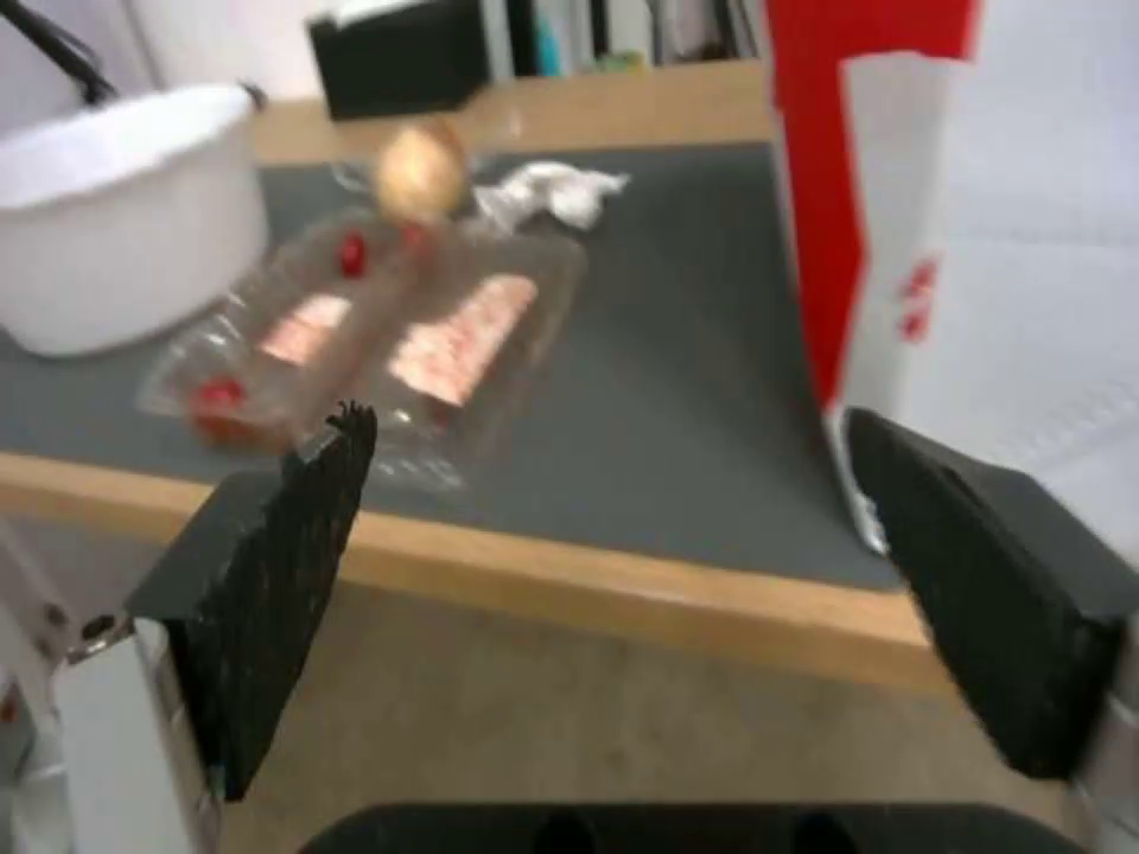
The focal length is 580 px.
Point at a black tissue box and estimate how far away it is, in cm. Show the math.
Pixel: (417, 57)
Edges: (321, 72), (485, 48)
Apparent size = √((485 - 321)² + (72 - 48)²) = 166 px
Actual size ≈ 22.6 cm
Distance = focal length × actual size / apparent size = 580 × 22.6 / 166 = 79.0 cm
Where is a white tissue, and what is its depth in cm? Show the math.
Pixel: (543, 185)
Edges: (475, 198), (616, 194)
Apparent size = √((616 - 475)² + (198 - 194)²) = 141 px
Actual size ≈ 12.1 cm
Distance = focal length × actual size / apparent size = 580 × 12.1 / 141 = 49.8 cm
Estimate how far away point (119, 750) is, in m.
0.060
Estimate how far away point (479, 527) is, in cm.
26.4
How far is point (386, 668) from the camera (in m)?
1.127
